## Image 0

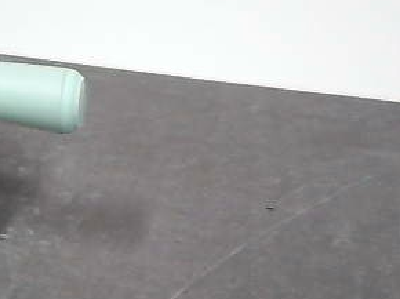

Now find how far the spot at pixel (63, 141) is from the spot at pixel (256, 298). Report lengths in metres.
about 0.239 metres
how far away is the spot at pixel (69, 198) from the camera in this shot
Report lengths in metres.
about 0.435 metres
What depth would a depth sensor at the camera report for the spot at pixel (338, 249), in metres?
about 0.426 metres
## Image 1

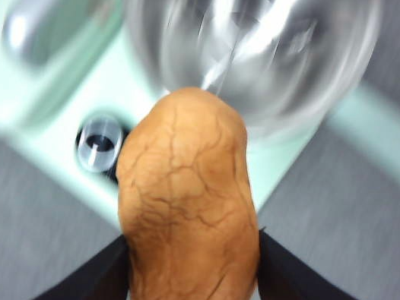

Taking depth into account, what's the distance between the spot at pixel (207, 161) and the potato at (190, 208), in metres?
about 0.016 metres
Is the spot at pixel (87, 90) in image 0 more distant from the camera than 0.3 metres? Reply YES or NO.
YES
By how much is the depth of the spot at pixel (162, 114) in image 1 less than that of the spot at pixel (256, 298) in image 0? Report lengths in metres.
0.247 metres
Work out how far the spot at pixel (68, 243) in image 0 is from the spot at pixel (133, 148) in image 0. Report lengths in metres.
about 0.163 metres
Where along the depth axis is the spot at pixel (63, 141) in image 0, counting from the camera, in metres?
about 0.524 metres
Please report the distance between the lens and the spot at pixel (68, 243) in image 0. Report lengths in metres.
about 0.383 metres
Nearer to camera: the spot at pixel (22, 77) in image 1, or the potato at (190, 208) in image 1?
the potato at (190, 208) in image 1
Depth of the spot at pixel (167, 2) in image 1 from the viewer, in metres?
about 0.241 metres
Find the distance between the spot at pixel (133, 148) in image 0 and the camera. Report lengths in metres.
about 0.532 metres
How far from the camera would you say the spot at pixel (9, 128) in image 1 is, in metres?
about 0.258 metres
